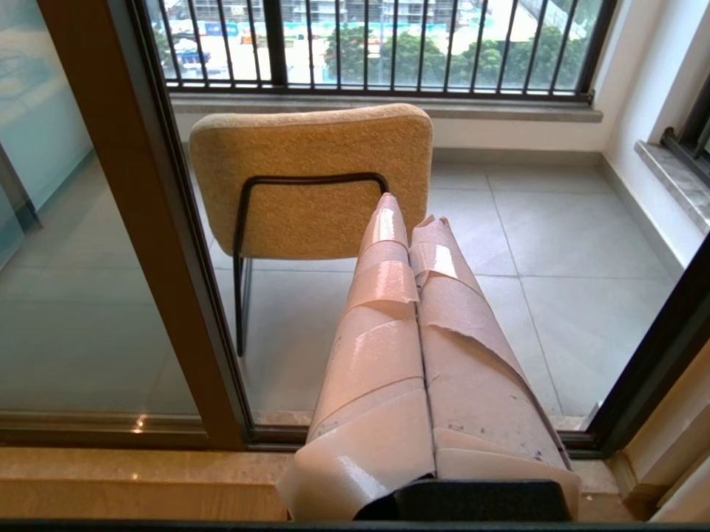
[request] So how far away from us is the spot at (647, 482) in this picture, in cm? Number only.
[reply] 100.9
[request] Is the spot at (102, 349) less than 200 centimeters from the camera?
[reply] Yes.
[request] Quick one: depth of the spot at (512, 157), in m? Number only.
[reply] 2.338
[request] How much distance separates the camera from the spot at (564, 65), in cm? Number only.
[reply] 214.0
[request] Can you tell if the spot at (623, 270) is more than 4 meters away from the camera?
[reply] No.
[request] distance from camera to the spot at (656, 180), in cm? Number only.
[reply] 187.3
